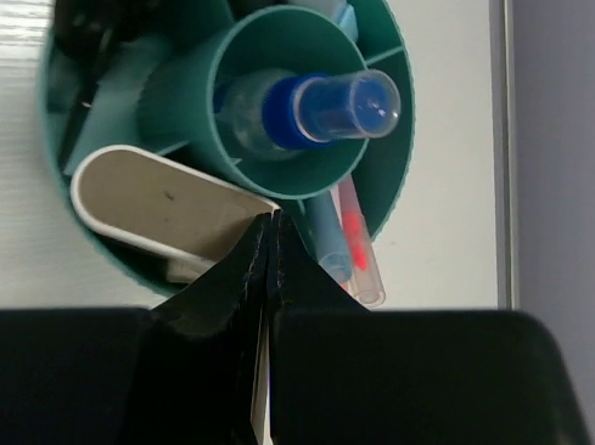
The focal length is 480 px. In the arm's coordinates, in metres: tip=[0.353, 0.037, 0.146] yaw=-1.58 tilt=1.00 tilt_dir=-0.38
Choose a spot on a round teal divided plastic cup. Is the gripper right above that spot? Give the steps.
Round teal divided plastic cup: at (292, 39)
Spot straight below the gripper: (168, 204)
Offset right in the image: about 0.013 m
Offset up in the image: about 0.062 m
Image right, in the arm's axes = (cos(yaw), sin(yaw)) = (cos(-1.58), sin(-1.58)) = (-0.009, -1.000)
Image up, in the arm's axes = (-sin(yaw), cos(yaw)) = (1.000, -0.009)
Move = offset right * image right + offset up * image up = 0.013 * (-0.009, -1.000) + 0.062 * (1.000, -0.009) = (0.062, -0.014) m
Goal = tip + move = (0.353, 0.037) + (0.062, -0.014) = (0.415, 0.023) m
Length of the move = sqrt(0.062^2 + (-0.014)^2) = 0.064 m
Lined up (within 0.02 m)? 0.064 >= 0.02, so no
